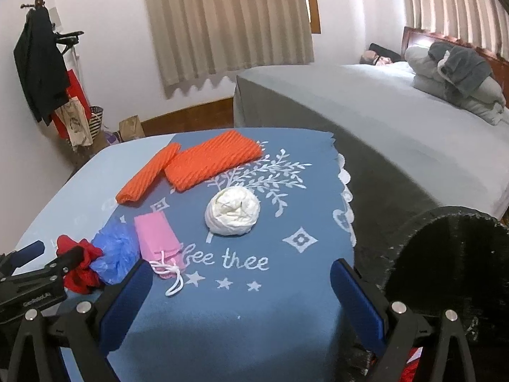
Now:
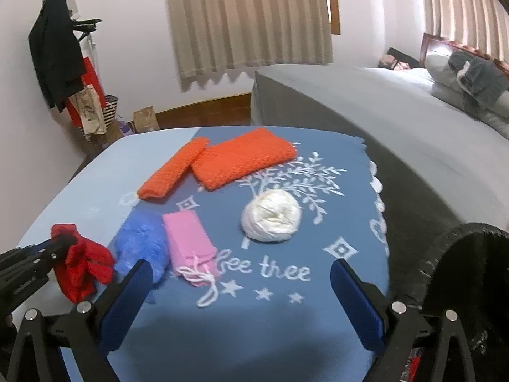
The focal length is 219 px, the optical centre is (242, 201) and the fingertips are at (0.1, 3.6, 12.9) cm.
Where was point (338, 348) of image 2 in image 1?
[301, 336]
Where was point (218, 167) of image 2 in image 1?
[188, 170]
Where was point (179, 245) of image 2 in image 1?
[148, 243]
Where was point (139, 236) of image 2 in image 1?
[113, 236]
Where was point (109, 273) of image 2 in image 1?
[89, 272]
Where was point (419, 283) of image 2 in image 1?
[380, 268]
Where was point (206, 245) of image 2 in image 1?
[173, 241]
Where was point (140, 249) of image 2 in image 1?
[113, 246]
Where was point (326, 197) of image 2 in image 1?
[288, 191]
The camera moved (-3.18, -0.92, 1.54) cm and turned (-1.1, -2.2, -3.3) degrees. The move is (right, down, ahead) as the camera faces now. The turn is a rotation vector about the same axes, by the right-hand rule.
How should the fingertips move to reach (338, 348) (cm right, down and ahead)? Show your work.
In image 1: (301, 336)
Lens distortion: too large to triangulate
Depth by eye ≈ 12.7 cm
Right of the camera ≈ 7.3 cm
Down from the camera ≈ 11.1 cm
From the fingertips = (right, down, depth) − fingertips = (7.3, 11.1, 12.7) − (0.1, 3.6, 12.9) = (7.2, 7.5, -0.2) cm
Between the fingers? no
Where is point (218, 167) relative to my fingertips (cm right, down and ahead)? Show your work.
In image 1: (188, 170)
Lens distortion: too large to triangulate
Depth by eye ≈ 29.8 cm
Right of the camera = (x − centre x) × depth ÷ focal length = (218 − 242) × 29.8 ÷ 219 = -3.3 cm
Down from the camera = (y − centre y) × depth ÷ focal length = (167 − 201) × 29.8 ÷ 219 = -4.6 cm
From the fingertips = (right, down, depth) − fingertips = (-3.3, -4.6, 29.8) − (0.1, 3.6, 12.9) = (-3.4, -8.2, 16.9) cm
Between the fingers? no
